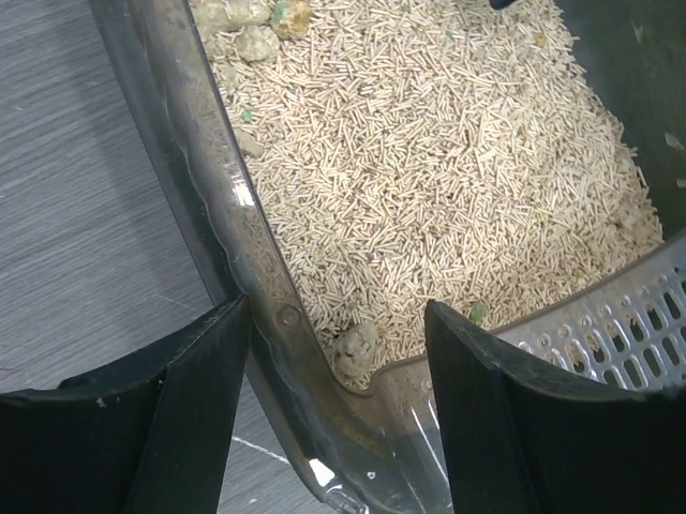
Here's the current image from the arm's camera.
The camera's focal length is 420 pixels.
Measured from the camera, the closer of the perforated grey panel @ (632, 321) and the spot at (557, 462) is the spot at (557, 462).
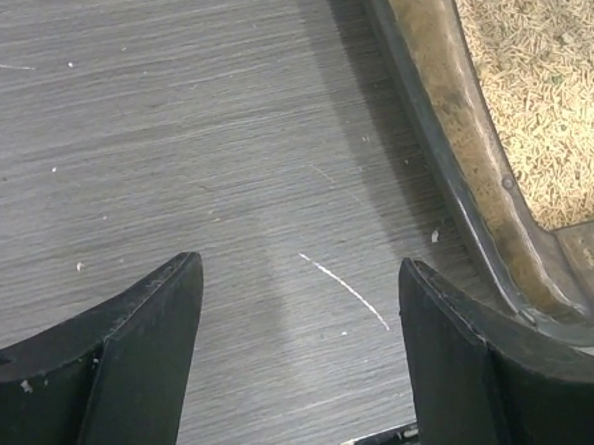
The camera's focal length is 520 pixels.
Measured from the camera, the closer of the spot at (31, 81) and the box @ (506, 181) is the box @ (506, 181).
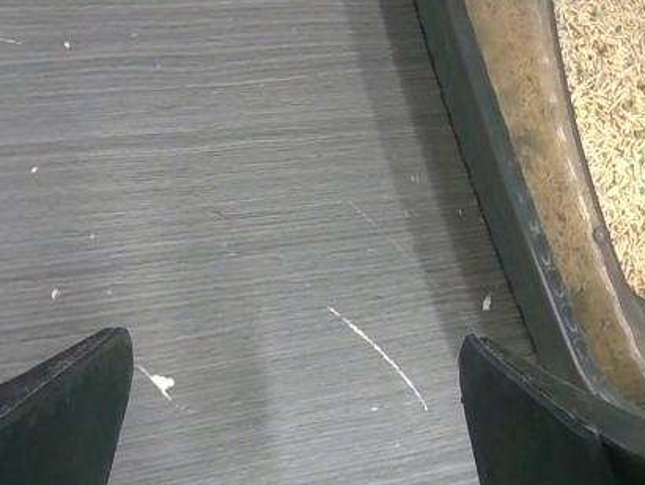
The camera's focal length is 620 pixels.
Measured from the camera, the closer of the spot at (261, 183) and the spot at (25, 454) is the spot at (25, 454).
